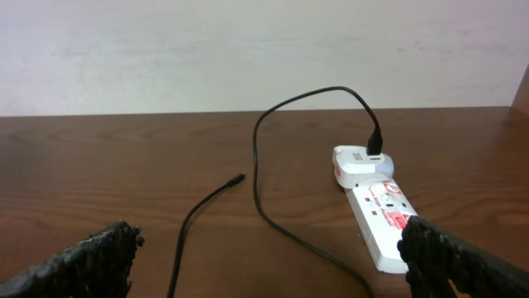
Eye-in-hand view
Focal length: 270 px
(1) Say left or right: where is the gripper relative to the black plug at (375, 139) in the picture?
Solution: Left.
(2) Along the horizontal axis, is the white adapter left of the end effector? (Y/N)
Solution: N.
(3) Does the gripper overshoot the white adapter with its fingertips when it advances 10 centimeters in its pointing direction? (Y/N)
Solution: N.
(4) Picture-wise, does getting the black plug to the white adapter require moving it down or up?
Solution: Down.
